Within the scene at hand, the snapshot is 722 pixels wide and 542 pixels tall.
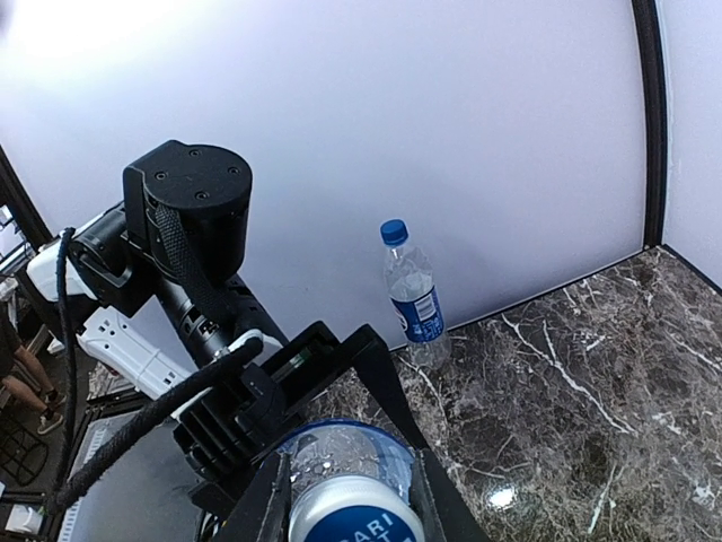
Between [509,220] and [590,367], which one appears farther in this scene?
[509,220]

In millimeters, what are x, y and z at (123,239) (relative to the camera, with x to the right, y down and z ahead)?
(-144, -20, 216)

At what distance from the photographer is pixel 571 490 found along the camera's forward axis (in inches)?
12.98

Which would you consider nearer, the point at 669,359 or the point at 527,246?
the point at 669,359

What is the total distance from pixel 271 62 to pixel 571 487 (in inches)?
23.69

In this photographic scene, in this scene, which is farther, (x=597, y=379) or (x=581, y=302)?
(x=581, y=302)

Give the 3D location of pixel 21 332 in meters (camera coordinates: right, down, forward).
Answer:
(-2.943, 0.543, 2.569)

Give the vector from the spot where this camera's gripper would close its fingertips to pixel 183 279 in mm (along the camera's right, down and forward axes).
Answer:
(-86, -48, 93)

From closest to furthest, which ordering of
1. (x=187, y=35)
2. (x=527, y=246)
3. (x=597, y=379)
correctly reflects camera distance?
(x=187, y=35) → (x=597, y=379) → (x=527, y=246)

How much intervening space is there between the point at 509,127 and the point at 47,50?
2.145ft

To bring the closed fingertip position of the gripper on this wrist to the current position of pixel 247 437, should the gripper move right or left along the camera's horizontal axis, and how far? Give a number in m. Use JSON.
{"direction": "left", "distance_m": 0.035}

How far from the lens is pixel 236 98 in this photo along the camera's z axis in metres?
0.434

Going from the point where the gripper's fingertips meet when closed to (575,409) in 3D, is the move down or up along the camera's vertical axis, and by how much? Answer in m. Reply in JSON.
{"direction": "down", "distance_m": 0.119}

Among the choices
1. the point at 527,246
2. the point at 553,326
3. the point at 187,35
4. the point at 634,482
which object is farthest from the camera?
the point at 527,246

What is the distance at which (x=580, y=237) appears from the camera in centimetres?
59.2

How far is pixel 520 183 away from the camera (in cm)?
53.1

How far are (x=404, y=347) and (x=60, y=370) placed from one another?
10.375 feet

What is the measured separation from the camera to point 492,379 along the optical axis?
1.628 feet

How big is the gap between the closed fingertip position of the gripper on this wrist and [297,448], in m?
0.029

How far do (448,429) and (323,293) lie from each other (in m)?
0.274

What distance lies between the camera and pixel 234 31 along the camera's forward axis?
1.278 ft

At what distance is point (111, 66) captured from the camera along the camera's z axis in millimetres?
384

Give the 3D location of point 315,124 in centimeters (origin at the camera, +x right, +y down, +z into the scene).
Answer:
(-4.4, -18.6, 46.4)

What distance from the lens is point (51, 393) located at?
2.240 metres

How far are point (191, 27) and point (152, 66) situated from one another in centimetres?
6.9

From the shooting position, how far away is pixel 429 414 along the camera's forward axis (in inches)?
19.23

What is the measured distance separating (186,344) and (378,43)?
404mm
